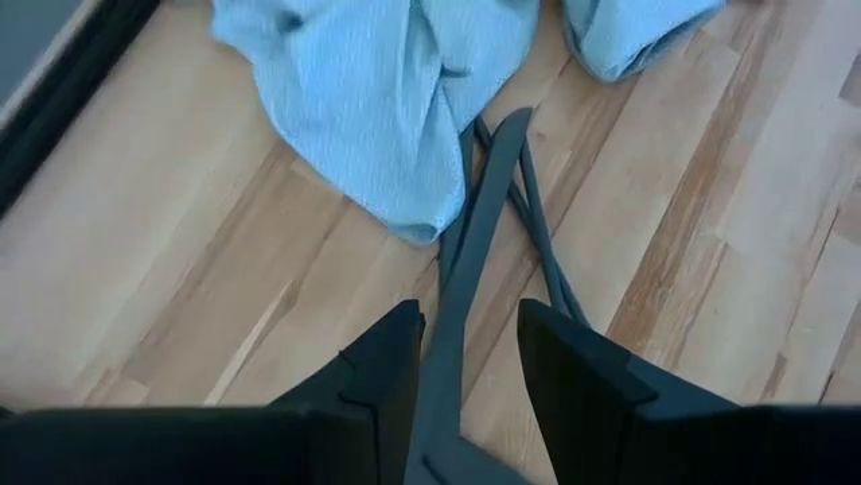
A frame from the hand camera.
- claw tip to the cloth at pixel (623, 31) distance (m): 0.298
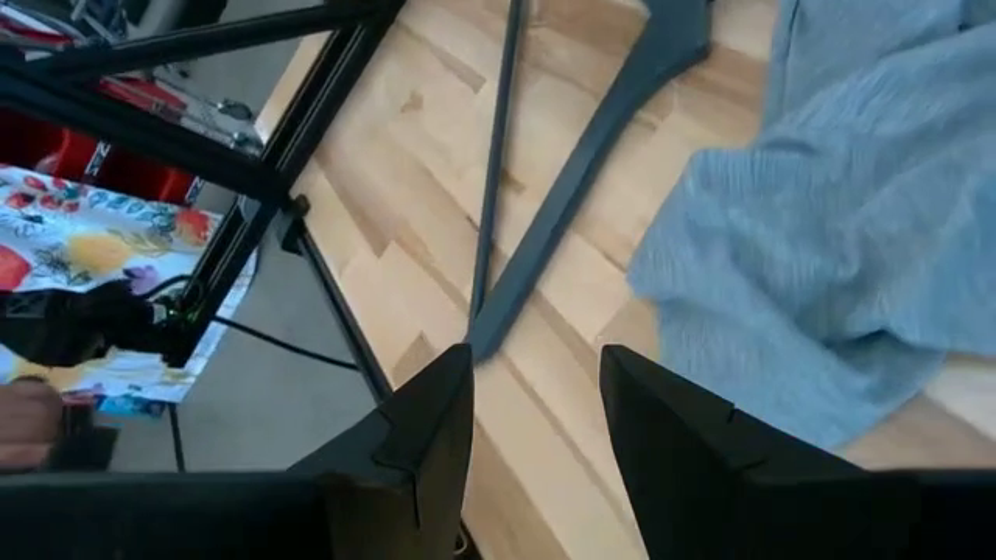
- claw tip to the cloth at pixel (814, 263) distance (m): 0.160
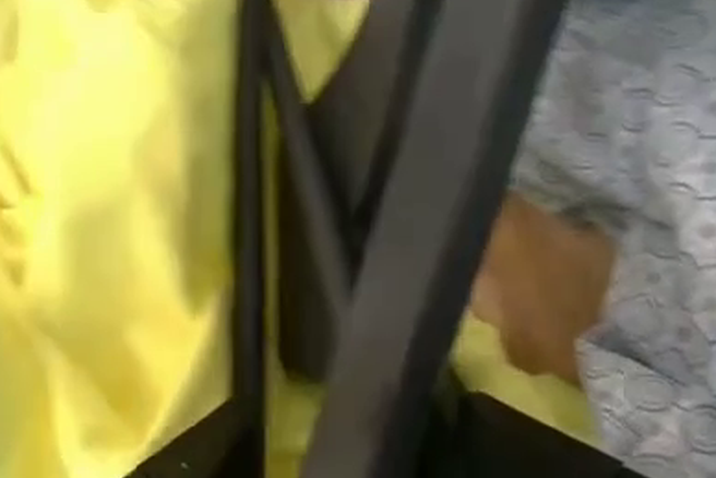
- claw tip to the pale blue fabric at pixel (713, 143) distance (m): 0.087
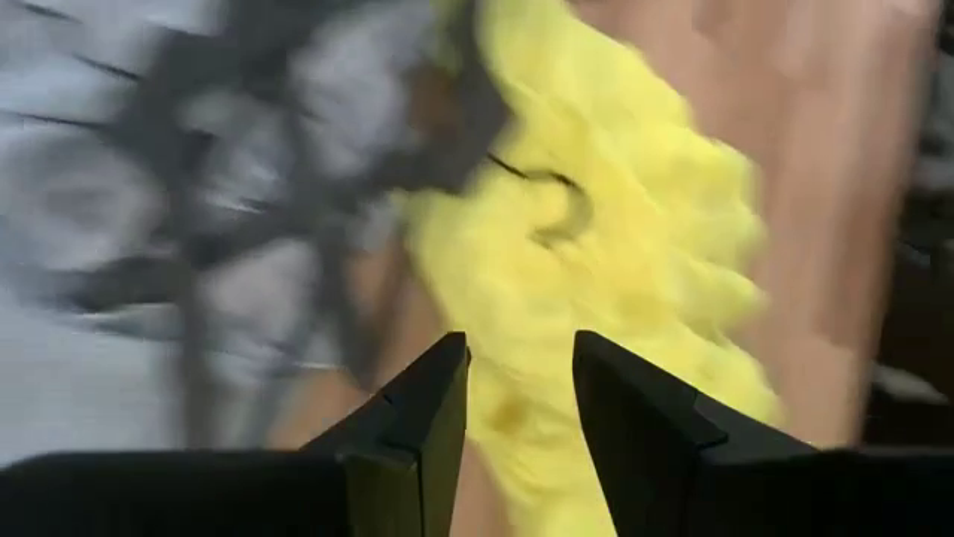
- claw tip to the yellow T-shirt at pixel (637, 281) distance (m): 0.257
